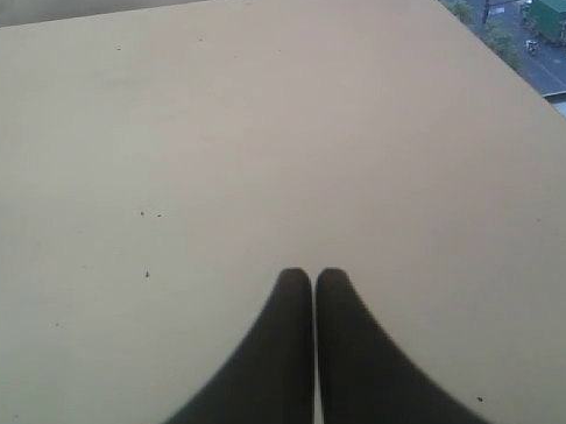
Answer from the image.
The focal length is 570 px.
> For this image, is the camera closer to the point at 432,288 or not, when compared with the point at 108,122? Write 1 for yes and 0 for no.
1
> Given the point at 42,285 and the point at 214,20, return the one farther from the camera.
point at 214,20
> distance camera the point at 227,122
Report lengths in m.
0.499
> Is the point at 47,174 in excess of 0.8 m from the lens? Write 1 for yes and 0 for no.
0
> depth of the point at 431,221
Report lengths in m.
0.389
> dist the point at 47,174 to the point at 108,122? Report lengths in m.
0.078
